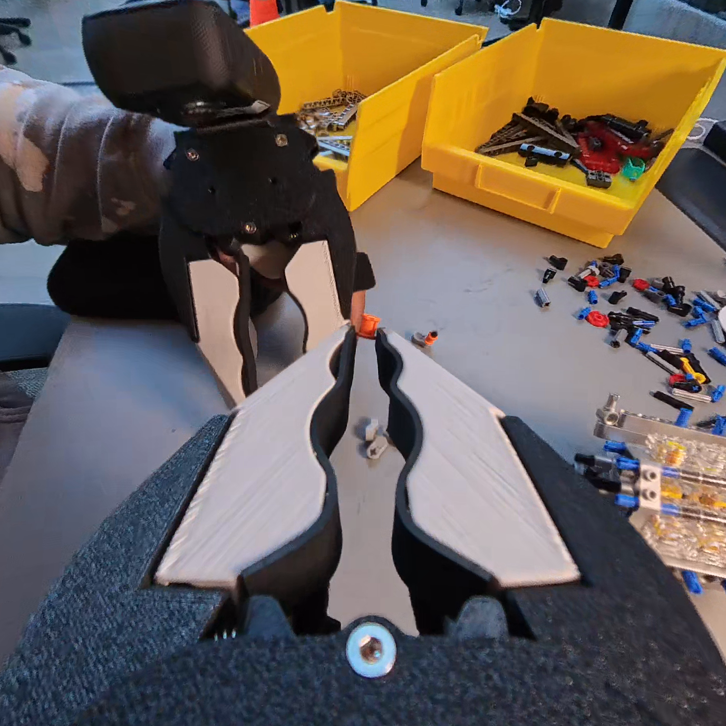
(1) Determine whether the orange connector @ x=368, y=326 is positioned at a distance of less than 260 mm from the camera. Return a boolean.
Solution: true
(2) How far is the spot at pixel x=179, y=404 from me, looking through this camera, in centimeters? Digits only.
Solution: 27.9
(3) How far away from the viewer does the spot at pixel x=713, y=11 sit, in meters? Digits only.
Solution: 4.188
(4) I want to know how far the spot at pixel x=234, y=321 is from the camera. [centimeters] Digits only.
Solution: 22.2
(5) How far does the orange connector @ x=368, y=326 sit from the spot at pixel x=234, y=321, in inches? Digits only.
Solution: 4.0
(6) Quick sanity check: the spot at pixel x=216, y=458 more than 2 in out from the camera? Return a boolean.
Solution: true
